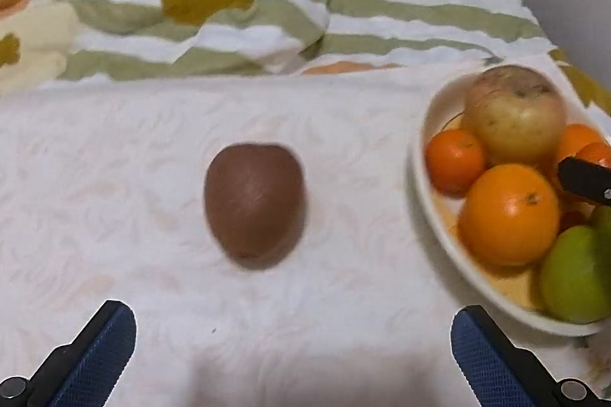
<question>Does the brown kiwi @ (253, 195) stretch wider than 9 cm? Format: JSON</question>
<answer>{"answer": false}</answer>
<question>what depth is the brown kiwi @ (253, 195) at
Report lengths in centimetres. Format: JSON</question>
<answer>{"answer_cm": 18.7}</answer>
